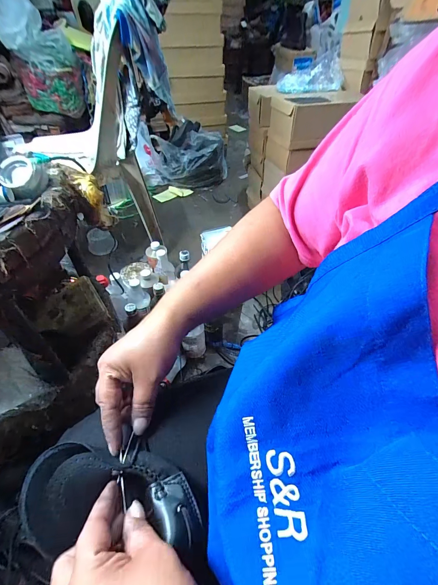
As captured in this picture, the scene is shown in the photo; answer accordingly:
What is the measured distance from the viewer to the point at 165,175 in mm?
1498

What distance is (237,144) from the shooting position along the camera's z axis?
2377 millimetres

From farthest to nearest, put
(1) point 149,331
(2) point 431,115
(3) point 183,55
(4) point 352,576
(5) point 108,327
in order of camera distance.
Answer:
(3) point 183,55 → (5) point 108,327 → (1) point 149,331 → (2) point 431,115 → (4) point 352,576

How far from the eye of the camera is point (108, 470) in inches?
9.87

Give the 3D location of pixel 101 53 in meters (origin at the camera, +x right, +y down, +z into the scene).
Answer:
(-0.300, -0.609, 0.723)

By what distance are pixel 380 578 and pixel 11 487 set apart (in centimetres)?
66.1

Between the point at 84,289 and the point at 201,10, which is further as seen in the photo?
the point at 201,10

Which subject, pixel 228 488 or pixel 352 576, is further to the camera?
pixel 228 488

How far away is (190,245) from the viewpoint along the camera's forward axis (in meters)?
1.290

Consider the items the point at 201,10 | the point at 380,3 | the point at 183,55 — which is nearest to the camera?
the point at 380,3

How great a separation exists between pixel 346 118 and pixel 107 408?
0.339m

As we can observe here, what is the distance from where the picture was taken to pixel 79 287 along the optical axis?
573 mm

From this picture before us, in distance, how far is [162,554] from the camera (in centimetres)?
18.1

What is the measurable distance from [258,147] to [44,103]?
1048 mm

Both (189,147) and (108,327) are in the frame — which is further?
(189,147)

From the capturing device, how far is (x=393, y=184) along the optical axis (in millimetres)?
176

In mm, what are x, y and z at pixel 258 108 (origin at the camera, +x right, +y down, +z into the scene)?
(148, -690, 1063)

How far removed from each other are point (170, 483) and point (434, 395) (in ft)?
0.742

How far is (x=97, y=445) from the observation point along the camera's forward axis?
0.272 meters

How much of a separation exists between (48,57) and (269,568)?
68.79 inches

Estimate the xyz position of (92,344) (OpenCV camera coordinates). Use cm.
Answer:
(-23.8, 9.7, 53.1)

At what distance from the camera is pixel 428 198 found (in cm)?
14.9

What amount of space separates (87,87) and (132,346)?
5.247ft
